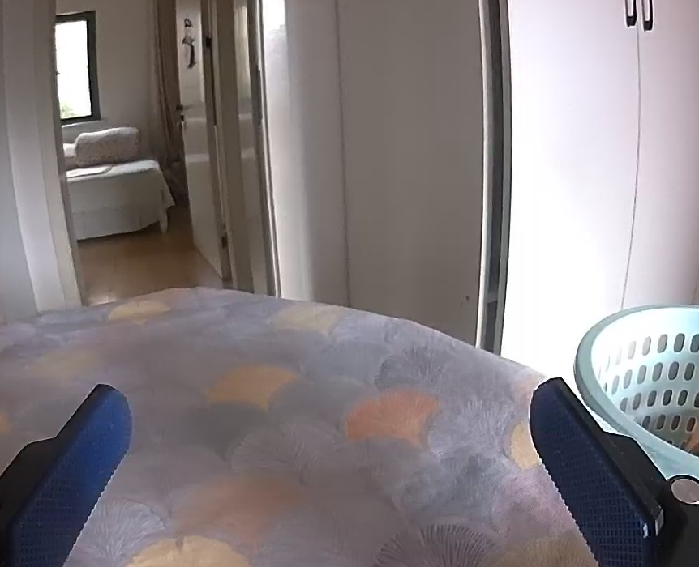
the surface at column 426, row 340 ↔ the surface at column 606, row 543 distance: 0.28 m
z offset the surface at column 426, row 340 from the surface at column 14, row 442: 0.11 m
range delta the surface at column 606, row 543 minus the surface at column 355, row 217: -1.15 m
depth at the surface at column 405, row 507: 0.22 m
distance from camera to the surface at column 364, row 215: 1.16 m
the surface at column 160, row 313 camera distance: 0.41 m
